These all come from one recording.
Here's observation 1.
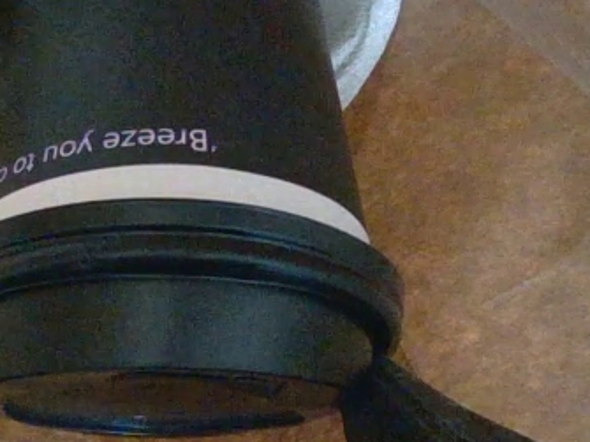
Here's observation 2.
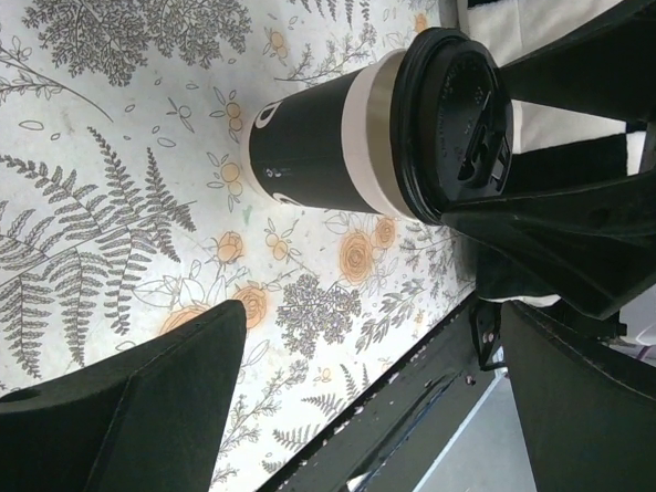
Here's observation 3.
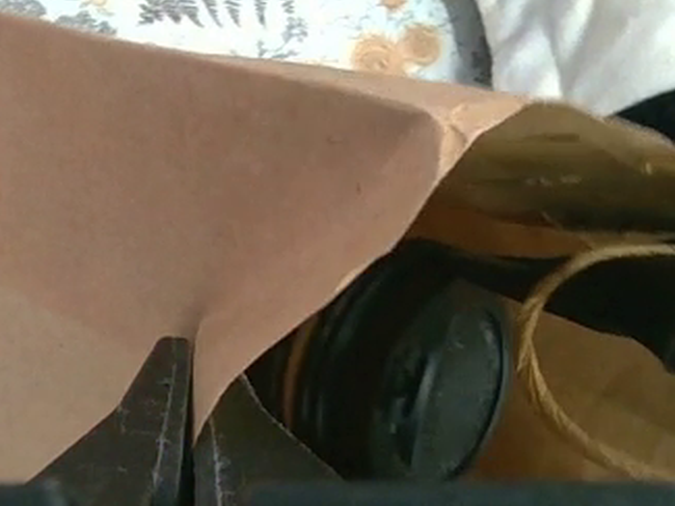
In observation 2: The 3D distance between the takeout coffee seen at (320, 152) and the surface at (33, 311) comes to 145 mm.
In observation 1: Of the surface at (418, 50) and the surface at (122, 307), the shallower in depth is the surface at (122, 307).
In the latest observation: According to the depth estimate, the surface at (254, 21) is 559 mm from the camera.
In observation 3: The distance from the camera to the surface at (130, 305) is 150 mm.
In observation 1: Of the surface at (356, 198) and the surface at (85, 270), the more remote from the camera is the surface at (356, 198).
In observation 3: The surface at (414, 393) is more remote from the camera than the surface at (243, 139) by 134 mm.
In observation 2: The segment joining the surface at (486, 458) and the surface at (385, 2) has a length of 511 mm.
